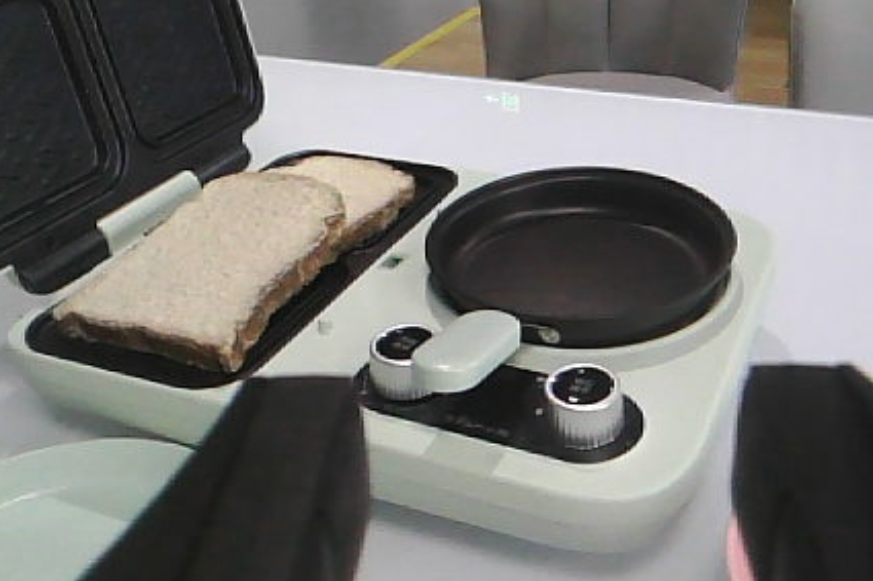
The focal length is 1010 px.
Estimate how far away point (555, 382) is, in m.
0.422
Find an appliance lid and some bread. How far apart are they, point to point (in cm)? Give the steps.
Appliance lid: at (68, 66), depth ≈ 56.7 cm
Bread: at (192, 294), depth ≈ 49.6 cm
Difference across the image ≈ 15.0 cm
Depth difference = 56.7 - 49.6 = 7.1 cm
Total distance = √(difference across the image² + depth difference²) = √(15.0² + 7.1²) = 16.6 cm
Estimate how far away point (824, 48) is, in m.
1.226
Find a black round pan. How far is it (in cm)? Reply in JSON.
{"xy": [602, 257], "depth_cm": 55.8}
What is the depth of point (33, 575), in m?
0.437
